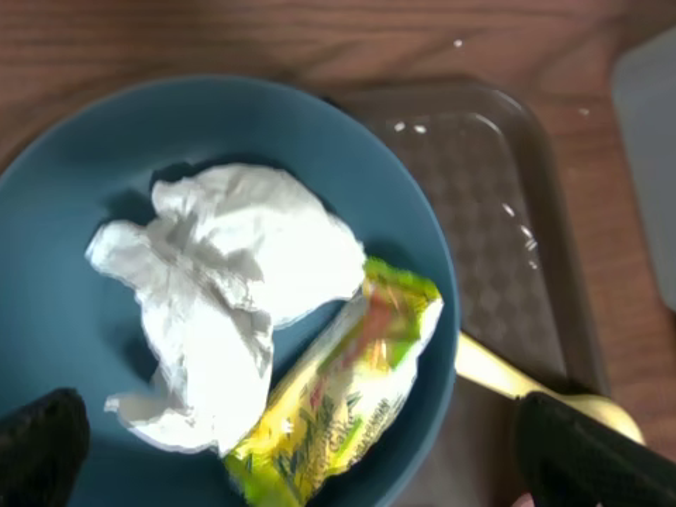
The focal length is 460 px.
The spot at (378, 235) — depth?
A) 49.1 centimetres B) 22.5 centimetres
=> B
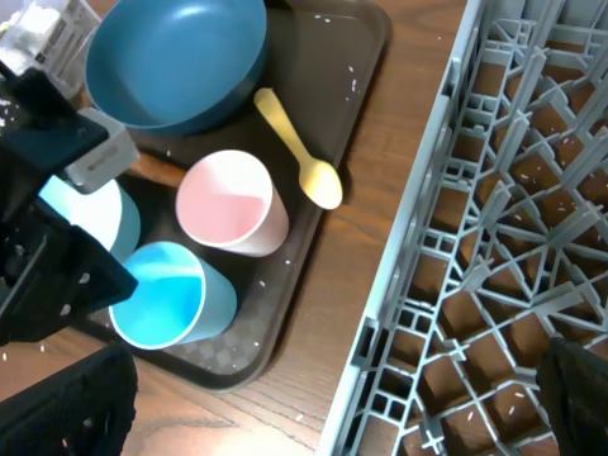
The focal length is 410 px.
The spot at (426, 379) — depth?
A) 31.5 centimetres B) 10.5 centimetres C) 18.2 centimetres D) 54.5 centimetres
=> A
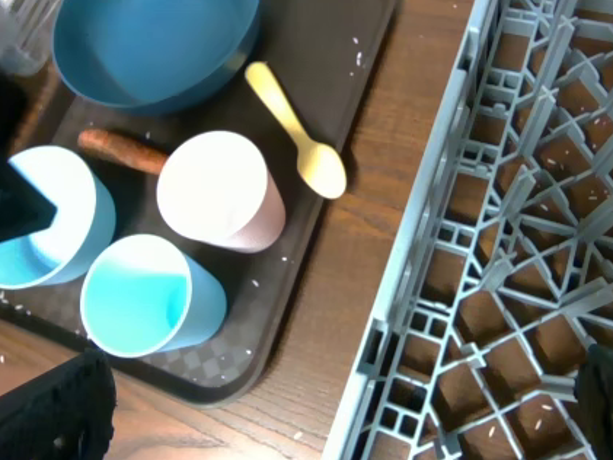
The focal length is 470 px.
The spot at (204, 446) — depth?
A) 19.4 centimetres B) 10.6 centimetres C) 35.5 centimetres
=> C
